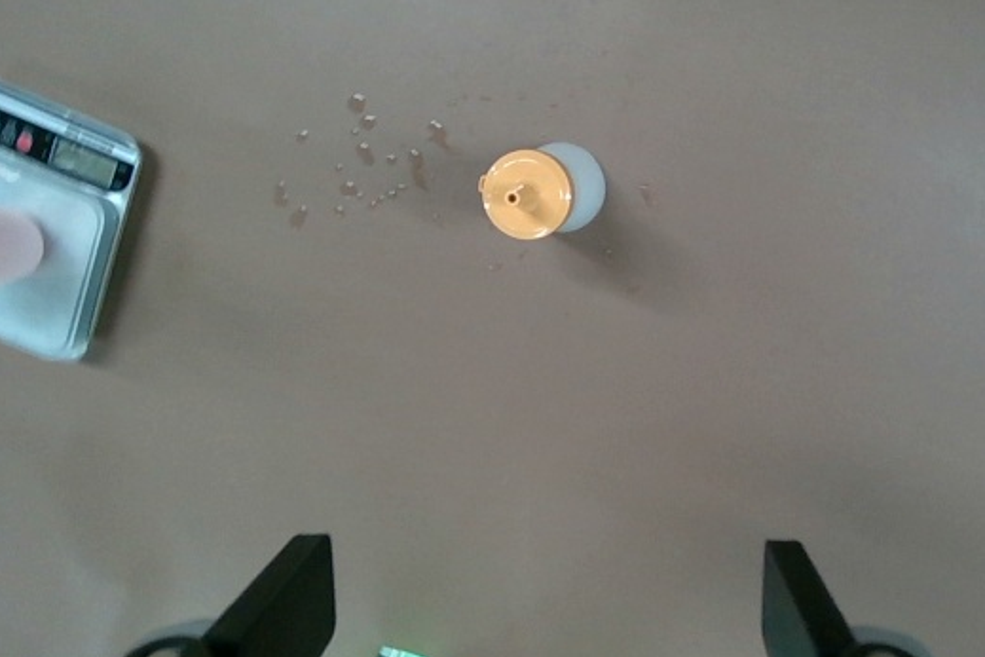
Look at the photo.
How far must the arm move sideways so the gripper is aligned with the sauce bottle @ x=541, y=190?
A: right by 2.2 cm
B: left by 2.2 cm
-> B: left by 2.2 cm
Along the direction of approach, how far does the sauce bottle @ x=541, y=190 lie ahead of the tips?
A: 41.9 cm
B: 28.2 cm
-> B: 28.2 cm
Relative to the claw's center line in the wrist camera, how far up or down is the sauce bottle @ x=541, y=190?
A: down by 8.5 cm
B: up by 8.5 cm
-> B: up by 8.5 cm
